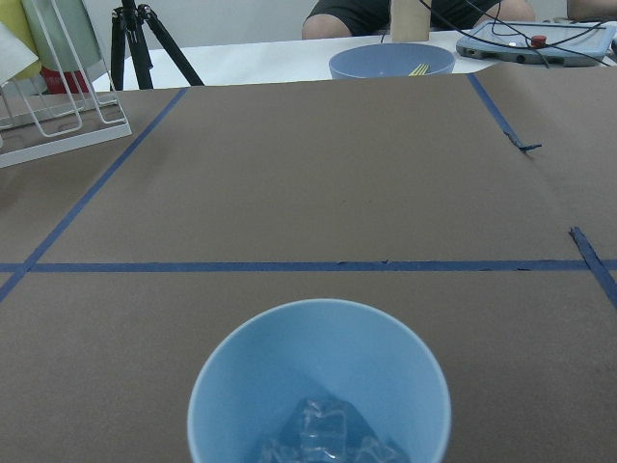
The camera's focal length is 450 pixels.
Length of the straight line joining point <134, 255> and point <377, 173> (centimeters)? 22.0 cm.
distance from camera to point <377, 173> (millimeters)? 411 mm.
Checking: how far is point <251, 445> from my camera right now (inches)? 6.7 in.
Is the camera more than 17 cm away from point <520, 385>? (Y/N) Y.
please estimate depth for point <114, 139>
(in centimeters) 52.1 cm.
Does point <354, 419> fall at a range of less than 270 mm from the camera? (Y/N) Y.
